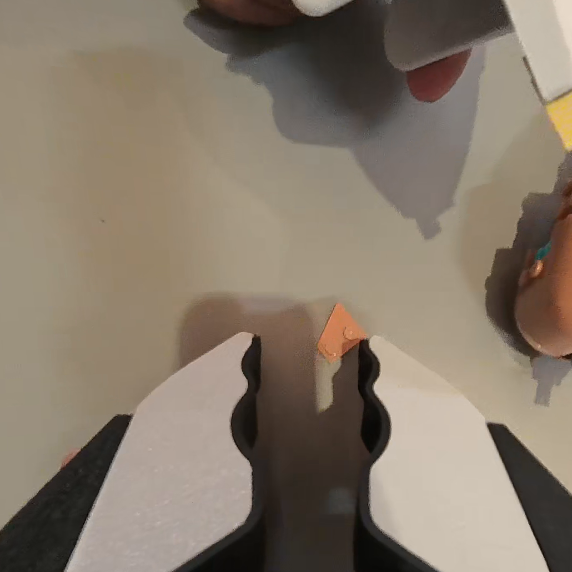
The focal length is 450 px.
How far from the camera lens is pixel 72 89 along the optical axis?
19.6 centimetres

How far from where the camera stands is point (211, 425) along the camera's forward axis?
0.089 meters

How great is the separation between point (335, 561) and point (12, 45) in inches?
9.04

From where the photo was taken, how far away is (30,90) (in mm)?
197

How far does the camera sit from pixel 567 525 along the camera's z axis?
2.53 inches

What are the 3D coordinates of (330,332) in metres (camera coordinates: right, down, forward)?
(0.016, 0.018, 0.154)

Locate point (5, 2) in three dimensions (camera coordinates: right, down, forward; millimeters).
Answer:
(-110, -107, 211)

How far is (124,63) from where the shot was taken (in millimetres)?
198

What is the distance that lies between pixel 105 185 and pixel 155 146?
0.024 meters

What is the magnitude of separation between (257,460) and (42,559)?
0.290ft

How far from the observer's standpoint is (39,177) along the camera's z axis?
0.185 m

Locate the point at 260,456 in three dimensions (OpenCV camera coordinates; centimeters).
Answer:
(-0.9, 5.9, 14.4)

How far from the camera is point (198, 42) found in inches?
7.80

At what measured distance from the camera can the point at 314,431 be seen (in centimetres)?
14.5

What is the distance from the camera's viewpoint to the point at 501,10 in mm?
120

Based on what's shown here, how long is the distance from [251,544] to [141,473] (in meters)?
0.024

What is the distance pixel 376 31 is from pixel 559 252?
11.9 cm
